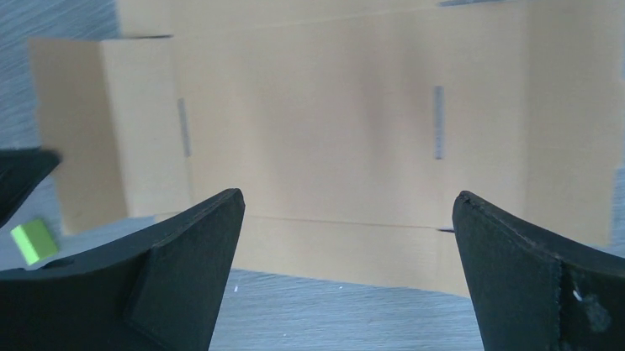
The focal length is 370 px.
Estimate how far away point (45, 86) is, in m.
0.308
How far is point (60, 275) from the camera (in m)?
0.061
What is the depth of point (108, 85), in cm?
35.0
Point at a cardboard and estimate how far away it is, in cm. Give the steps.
Location: (315, 42)
Opposite edges: (186, 121), (622, 121)
Apparent size = 622 - 186 = 436 px
True size ≈ 37.8 cm
Distance = focal length * true size / apparent size = 370 * 37.8 / 436 = 32.1 cm
